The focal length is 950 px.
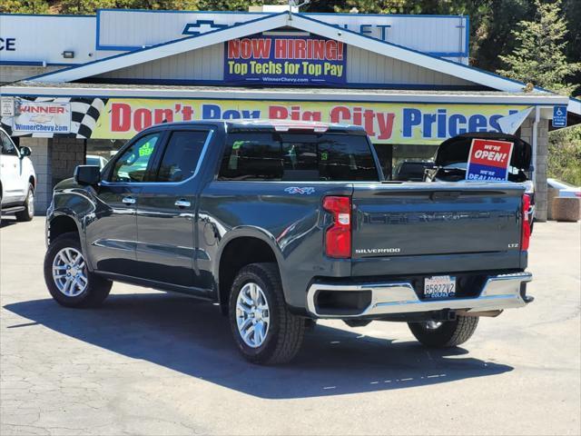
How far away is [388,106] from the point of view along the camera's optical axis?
2412 cm

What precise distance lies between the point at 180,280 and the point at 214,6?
45.0 meters

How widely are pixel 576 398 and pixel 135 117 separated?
735 inches

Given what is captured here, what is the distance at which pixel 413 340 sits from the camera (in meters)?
8.81

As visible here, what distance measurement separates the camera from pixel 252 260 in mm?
7980

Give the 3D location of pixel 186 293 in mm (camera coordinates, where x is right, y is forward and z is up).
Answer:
(-908, 8297, -662)

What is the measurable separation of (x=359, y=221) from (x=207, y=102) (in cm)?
1746

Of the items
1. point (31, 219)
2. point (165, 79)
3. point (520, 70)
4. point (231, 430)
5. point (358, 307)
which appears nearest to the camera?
point (231, 430)

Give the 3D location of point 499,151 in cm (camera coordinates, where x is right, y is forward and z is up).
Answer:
(345, 1568, 110)

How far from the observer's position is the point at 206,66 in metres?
25.8

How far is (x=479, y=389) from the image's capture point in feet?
22.8

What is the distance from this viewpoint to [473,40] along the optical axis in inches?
2095

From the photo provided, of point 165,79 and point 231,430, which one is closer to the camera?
point 231,430

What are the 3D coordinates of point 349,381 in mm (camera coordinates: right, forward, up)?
(436, 7074, -1220)

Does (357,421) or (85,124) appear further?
(85,124)

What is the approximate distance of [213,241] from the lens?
7871mm

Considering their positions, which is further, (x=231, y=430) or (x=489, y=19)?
(x=489, y=19)

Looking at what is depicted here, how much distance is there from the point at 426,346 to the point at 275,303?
1907mm

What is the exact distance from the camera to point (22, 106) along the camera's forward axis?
24359 mm

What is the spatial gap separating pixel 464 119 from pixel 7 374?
18788 millimetres

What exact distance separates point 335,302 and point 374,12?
41.2m

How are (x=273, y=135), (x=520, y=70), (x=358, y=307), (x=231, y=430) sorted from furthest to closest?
(x=520, y=70) > (x=273, y=135) > (x=358, y=307) > (x=231, y=430)

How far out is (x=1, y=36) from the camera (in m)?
27.8
